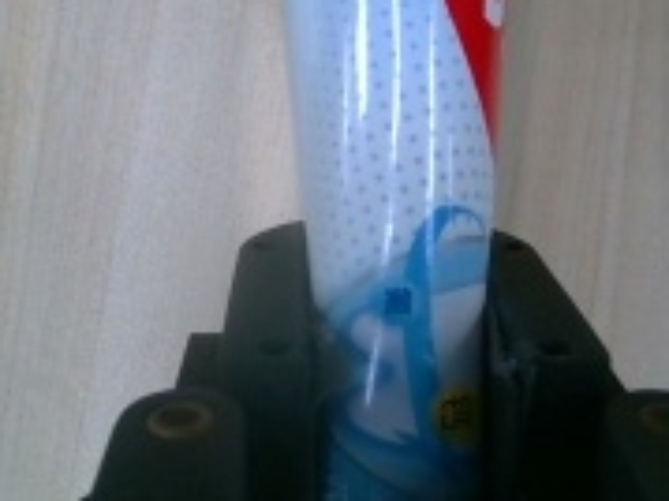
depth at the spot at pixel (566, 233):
17.6 cm
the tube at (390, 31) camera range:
8.3 cm
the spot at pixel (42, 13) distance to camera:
17.4 cm
